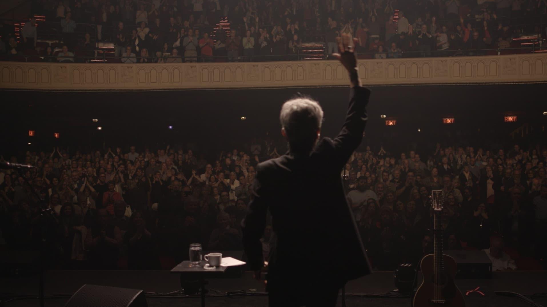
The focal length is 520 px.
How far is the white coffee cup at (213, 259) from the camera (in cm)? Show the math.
Opposite edges: (204, 257), (222, 257)
Physical span ≈ 11.3 cm
Span in the image = 222 - 204 = 18 px
Distance from the camera = focal length × physical span / span in the image = 520 × 11.3 / 18 = 326.4 cm
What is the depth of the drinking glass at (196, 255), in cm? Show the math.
Opposite edges: (195, 243), (195, 265)
Physical span ≈ 15.9 cm
Span in the image = 265 - 243 = 22 px
Distance from the camera = focal length × physical span / span in the image = 520 × 15.9 / 22 = 375.8 cm
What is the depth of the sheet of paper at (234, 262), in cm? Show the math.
Opposite edges: (220, 265), (246, 262)
Physical span ≈ 17.1 cm
Span in the image = √((246 - 220)² + (265 - 262)²) = 26 px
Distance from the camera = focal length × physical span / span in the image = 520 × 17.1 / 26 = 342.0 cm
